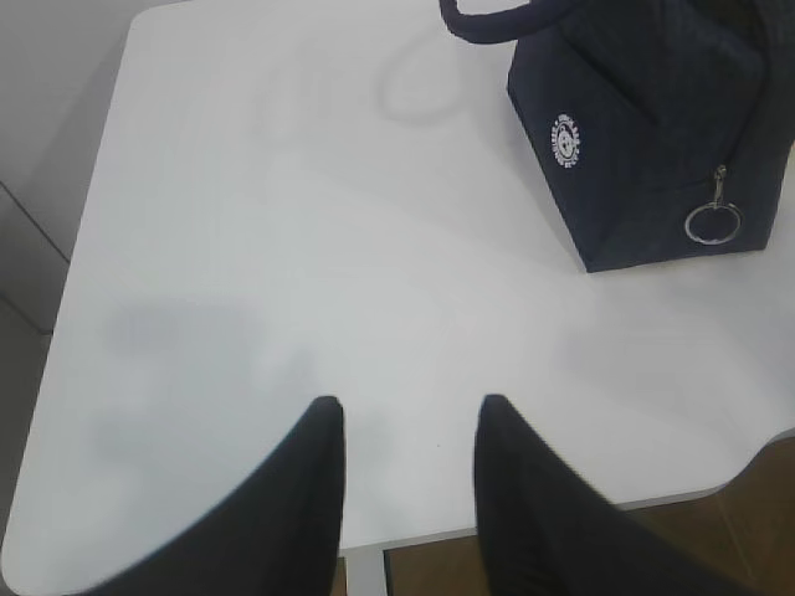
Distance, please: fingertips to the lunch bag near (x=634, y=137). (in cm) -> About 25.1 cm.
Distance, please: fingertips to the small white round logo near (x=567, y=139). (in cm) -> About 29.6 cm.
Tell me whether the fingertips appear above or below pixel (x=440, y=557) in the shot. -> Above.
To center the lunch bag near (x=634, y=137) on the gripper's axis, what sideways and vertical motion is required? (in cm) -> Right: 11.6 cm and up: 3.0 cm.
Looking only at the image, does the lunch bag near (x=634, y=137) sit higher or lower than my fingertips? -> Higher.
